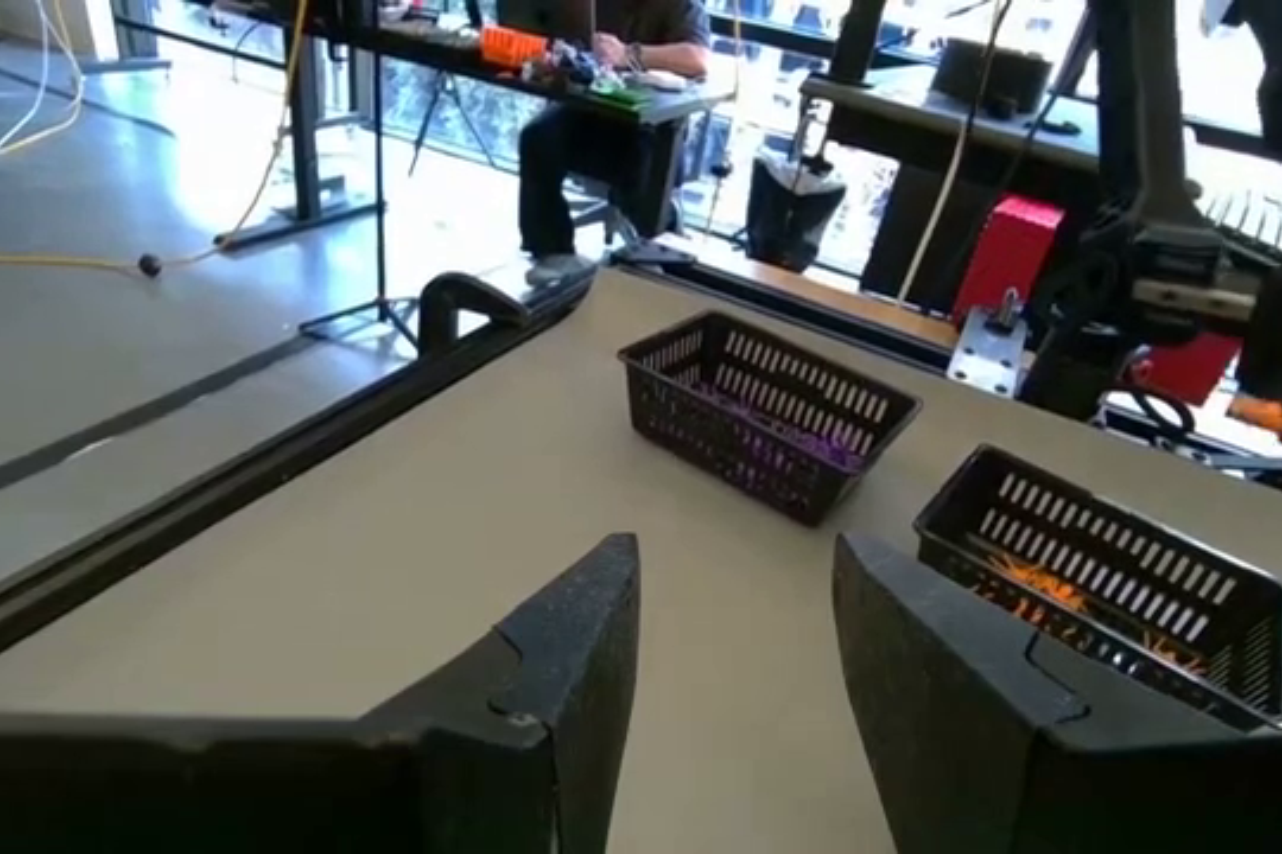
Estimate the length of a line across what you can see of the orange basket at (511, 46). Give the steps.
Actual size: about 14.3 cm
Edge pixels: (483, 43), (539, 54)
Size in pixels = sqrt((539 - 483)^2 + (54 - 43)^2) = 57 px
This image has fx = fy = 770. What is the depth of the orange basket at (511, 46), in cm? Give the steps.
Distance from the camera = focal length * actual size / size in pixels = 770 * 14.3 / 57 = 193.2 cm
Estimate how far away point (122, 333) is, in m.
2.10
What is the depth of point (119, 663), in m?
0.29
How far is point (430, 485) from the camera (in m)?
0.41
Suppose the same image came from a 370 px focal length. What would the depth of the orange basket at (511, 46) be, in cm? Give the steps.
Distance from the camera = focal length * actual size / size in pixels = 370 * 14.3 / 57 = 92.8 cm
